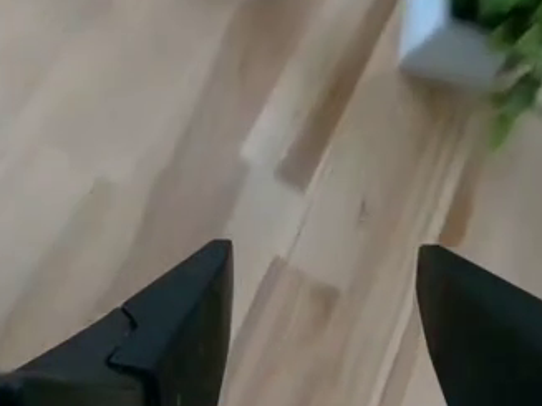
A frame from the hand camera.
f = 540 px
- greater camera distance (the point at 151,33, the point at 188,365): The point at 151,33.
- lens-to-point at 304,176 distance: 31 centimetres.
- the point at 478,196 depth value: 35 centimetres.
- estimated depth of the point at 448,103: 36 centimetres.
- the point at 456,95 camera depth: 36 centimetres.
